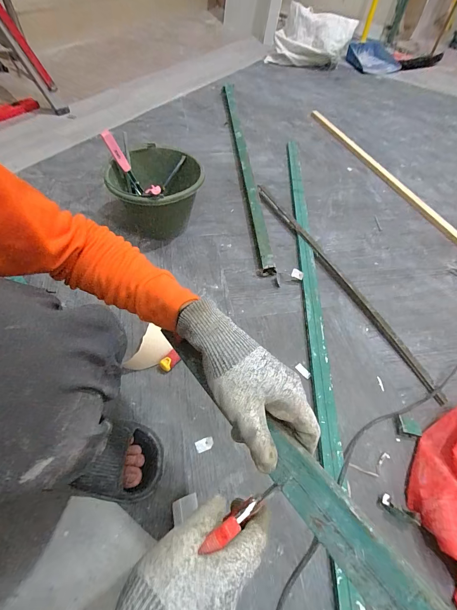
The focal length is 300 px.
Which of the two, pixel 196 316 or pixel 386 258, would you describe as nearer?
pixel 196 316

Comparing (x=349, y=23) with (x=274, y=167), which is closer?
(x=274, y=167)

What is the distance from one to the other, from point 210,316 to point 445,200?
1.19 metres

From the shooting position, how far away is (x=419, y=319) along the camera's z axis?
29.70 inches

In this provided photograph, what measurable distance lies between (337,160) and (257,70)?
1.05 metres

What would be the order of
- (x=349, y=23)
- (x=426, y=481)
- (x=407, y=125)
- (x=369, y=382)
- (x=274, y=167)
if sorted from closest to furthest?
1. (x=426, y=481)
2. (x=369, y=382)
3. (x=274, y=167)
4. (x=407, y=125)
5. (x=349, y=23)

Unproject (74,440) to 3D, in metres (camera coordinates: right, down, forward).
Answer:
(-0.082, 0.072, 0.158)

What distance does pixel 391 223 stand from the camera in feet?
3.21

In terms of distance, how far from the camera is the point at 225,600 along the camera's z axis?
237 millimetres

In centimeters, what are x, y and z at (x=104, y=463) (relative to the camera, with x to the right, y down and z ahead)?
(-19.8, 25.2, 47.4)

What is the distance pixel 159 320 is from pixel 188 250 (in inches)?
20.65

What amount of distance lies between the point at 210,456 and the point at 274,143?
1223mm

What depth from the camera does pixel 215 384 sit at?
279mm

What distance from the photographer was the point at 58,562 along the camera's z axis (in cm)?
45.1

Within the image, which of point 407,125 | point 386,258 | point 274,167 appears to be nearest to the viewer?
point 386,258

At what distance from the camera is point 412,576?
20.8cm

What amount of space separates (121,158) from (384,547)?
0.88 m

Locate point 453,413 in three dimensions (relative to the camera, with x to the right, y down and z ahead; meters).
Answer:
(0.437, 0.211, 0.578)

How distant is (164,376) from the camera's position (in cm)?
63.3

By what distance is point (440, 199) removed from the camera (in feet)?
3.56

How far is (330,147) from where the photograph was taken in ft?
4.10

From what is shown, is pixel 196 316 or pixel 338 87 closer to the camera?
pixel 196 316

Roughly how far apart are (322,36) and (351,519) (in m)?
2.25
